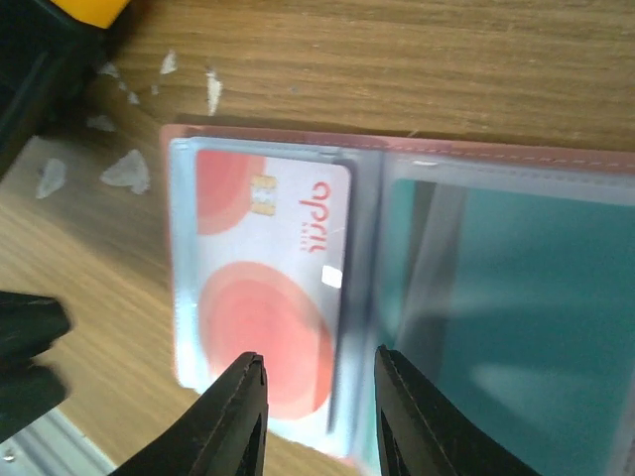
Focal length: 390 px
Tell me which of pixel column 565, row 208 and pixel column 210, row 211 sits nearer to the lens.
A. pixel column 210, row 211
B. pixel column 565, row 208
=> B
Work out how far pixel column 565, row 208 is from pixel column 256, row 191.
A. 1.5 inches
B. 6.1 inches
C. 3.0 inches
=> C
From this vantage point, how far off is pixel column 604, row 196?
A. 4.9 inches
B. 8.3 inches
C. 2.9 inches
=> C
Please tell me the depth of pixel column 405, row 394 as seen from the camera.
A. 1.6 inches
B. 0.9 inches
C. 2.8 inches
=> C
